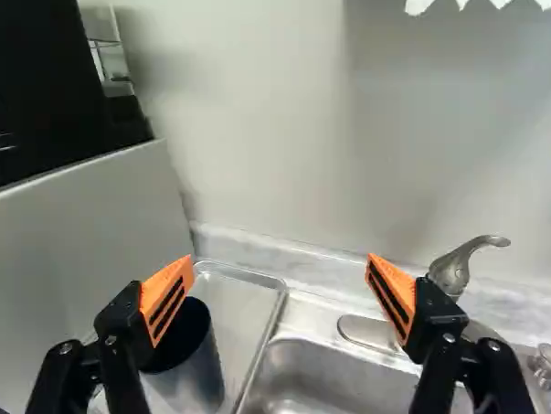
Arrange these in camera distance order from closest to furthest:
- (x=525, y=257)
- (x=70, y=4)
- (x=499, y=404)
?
(x=499, y=404) → (x=70, y=4) → (x=525, y=257)

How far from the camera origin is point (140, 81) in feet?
1.420

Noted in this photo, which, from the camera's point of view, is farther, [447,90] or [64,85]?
[447,90]

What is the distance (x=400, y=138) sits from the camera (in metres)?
0.338

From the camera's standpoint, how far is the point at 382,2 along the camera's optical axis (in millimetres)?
273

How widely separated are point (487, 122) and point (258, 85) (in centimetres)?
34.1

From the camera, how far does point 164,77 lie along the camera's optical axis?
16.24 inches

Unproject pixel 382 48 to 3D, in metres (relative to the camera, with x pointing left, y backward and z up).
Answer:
(-0.145, -0.295, 0.214)

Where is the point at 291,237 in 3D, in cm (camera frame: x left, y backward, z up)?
(-3.7, -49.4, -6.9)

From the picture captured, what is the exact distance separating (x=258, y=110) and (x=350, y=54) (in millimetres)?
163

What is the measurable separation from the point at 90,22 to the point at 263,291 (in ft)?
1.700

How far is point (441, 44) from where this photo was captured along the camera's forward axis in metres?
0.273

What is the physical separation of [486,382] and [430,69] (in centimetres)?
34.8

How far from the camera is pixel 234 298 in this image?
1.571 feet

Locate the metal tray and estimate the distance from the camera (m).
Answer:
(244,304), 0.463 m

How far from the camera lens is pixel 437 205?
36.6 centimetres

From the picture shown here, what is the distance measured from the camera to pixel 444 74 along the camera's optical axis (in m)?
0.286

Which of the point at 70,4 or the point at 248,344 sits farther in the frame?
the point at 248,344
